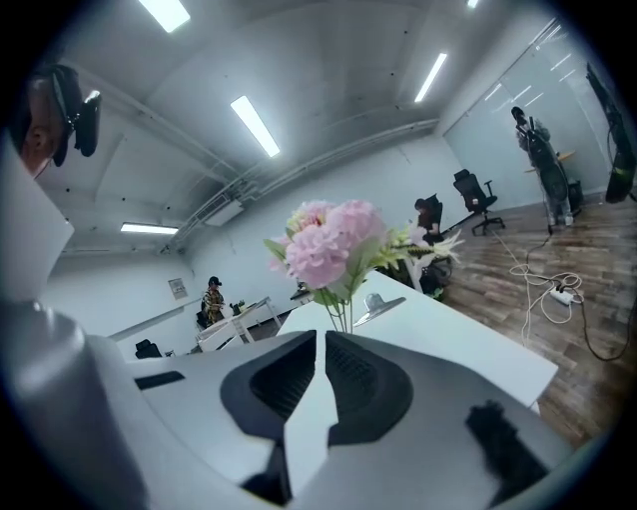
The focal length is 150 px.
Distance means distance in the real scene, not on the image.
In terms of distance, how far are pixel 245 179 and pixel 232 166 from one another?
15.56 inches

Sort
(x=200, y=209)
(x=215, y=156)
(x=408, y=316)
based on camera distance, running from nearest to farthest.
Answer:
(x=408, y=316) → (x=215, y=156) → (x=200, y=209)

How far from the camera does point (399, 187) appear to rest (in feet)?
10.671

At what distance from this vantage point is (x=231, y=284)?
3.792 metres

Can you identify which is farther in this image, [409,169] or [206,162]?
[409,169]

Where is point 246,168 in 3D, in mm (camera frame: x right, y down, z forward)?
(-1703, -2030, 3076)

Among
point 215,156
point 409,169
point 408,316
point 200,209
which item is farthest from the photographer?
point 409,169

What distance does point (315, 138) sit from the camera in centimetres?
321.2

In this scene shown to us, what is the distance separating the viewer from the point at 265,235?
370.1 centimetres

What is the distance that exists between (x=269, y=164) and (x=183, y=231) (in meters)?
2.793

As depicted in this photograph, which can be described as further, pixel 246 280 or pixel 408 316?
pixel 246 280

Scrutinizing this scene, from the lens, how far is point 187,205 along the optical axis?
279.8 cm

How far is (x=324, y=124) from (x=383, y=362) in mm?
4437

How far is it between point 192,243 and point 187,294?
5.138ft

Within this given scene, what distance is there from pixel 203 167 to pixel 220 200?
32.06 inches

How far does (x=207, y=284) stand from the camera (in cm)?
386.5

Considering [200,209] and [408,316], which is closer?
[408,316]

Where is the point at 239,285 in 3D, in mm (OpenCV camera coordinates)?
(-2147, 822, 3775)

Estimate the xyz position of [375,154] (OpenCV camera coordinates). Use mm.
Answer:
(1477, -2602, 3344)

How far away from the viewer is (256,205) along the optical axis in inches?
146.25

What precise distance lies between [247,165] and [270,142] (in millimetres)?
1497

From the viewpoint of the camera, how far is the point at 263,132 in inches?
65.17

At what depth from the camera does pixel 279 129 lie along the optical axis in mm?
2606
